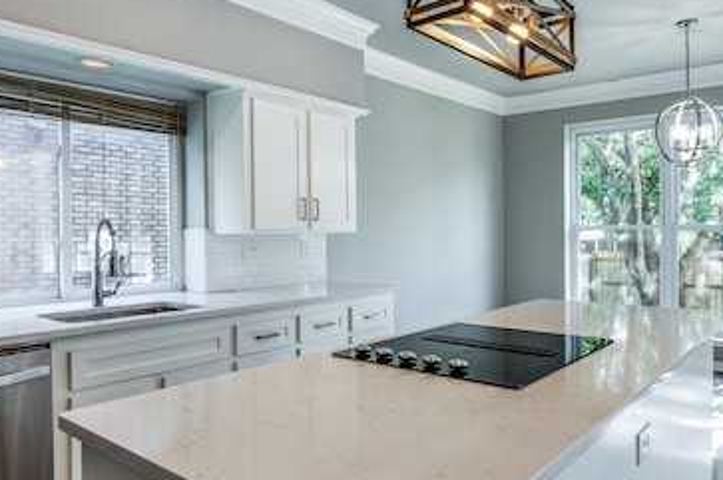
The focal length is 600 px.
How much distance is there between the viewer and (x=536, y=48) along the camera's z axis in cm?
188

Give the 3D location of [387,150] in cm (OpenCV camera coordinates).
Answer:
(19, -72, 488)

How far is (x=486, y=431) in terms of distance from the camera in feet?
3.74

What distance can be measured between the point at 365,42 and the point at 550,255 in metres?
3.19

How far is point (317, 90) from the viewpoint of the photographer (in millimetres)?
3778

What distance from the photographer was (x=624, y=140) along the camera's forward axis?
610cm

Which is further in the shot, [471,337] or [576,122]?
[576,122]

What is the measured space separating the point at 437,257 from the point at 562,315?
9.28 ft

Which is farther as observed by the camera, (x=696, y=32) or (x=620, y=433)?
(x=696, y=32)

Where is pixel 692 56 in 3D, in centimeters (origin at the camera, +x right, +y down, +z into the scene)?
(264, -147, 516)

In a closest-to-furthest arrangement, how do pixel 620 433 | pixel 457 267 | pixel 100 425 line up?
pixel 100 425, pixel 620 433, pixel 457 267

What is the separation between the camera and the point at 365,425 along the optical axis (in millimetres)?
1165

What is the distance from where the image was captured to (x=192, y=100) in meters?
3.44

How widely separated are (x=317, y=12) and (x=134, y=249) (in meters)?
1.81

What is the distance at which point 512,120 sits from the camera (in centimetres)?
655

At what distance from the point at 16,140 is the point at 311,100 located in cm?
166

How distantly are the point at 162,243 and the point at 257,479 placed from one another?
8.97 ft

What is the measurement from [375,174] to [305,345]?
195cm

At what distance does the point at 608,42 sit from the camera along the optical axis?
4659mm

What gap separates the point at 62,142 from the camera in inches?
114

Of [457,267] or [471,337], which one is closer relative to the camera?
[471,337]

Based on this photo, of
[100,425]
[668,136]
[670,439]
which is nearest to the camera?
[100,425]

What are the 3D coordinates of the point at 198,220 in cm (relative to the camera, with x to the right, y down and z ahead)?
(-96, -11, 343)
